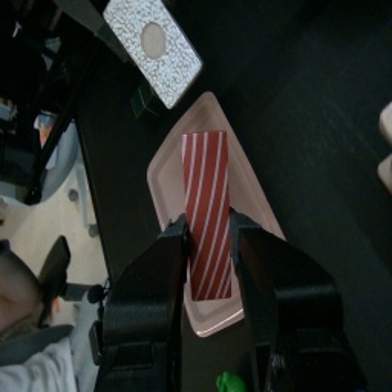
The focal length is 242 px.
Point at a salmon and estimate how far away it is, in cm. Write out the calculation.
Pixel: (207, 210)
Opposite edges: (186, 216), (229, 215)
Apparent span = sqrt((229 - 186)**2 + (216 - 215)**2) = 43 px
Actual span ~ 2.2 cm
Distance = focal length * actual span / apparent span = 242 * 2.2 / 43 = 12.4 cm
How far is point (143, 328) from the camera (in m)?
0.071
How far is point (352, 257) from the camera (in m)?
0.205
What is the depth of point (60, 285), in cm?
52.6
